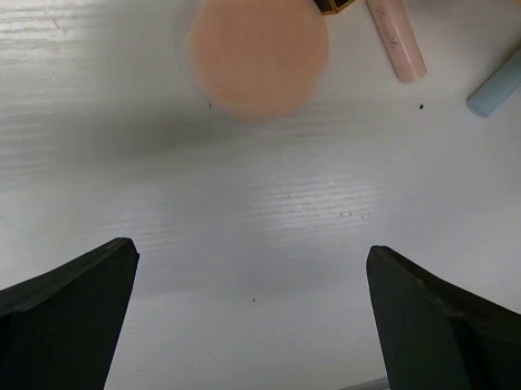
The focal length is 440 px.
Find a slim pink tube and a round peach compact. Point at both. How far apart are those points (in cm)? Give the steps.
Slim pink tube: pixel (384, 0), depth ≈ 18.5 cm
Round peach compact: pixel (258, 33), depth ≈ 17.4 cm
Offset in the image plane ≈ 5.7 cm
Depth offset = 18.5 - 17.4 = 1.1 cm
Total distance = √(offset in the image plane² + depth offset²) = √(5.7² + 1.1²) = 5.8 cm
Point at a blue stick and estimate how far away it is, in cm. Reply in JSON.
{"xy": [501, 86], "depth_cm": 21.8}
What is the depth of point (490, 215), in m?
0.26
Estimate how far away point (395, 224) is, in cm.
23.8
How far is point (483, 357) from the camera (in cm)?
7.2
